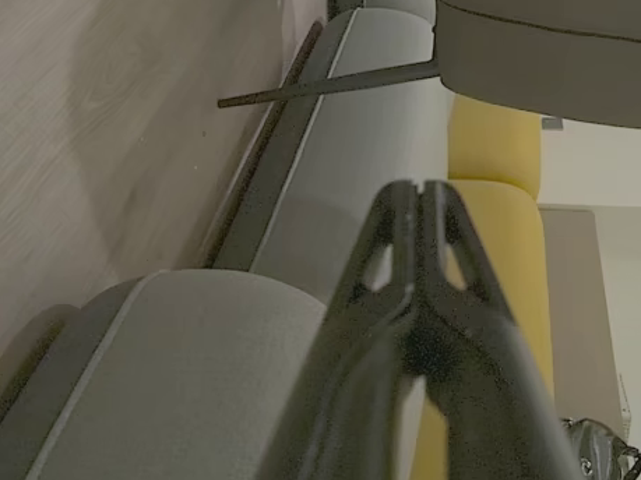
[request] Find the depth of the point at <578, 165>.
[reply] 262.8 cm from the camera.
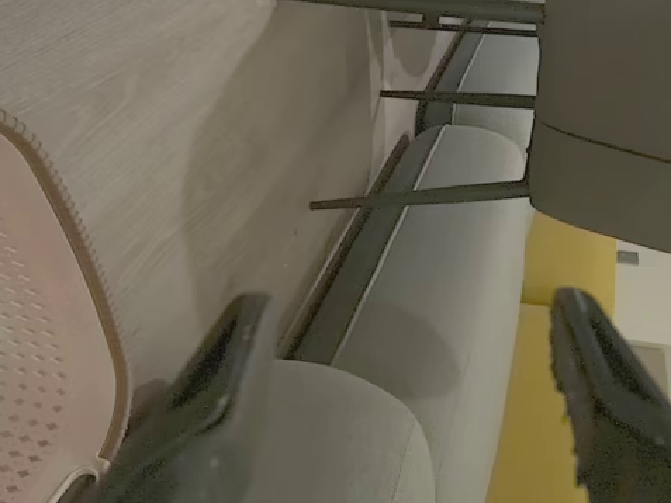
[request] Find the depth of the point at <366, 233>.
[reply] 143.9 cm from the camera.
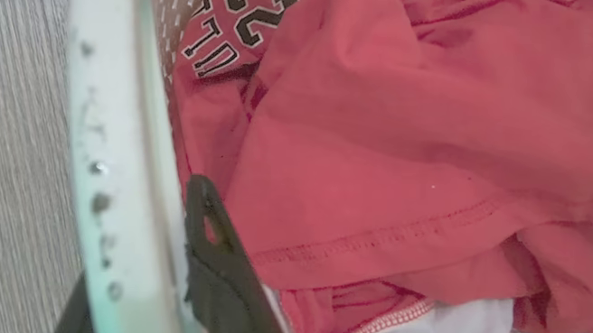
[request] Find the depth of the point at <516, 144>.
[reply] 17.4 cm from the camera.
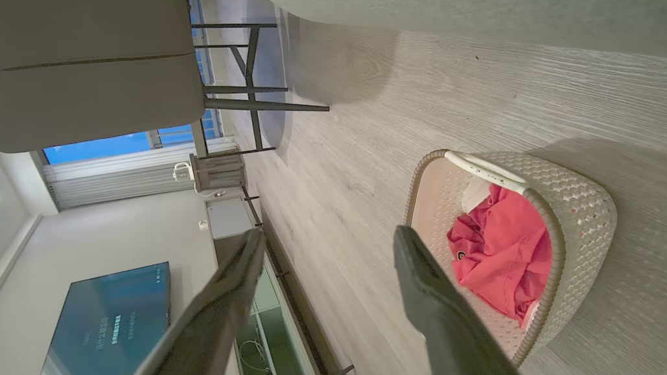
[request] Find the depth of the point at <313, 10>.
[reply] 33.6 cm from the camera.
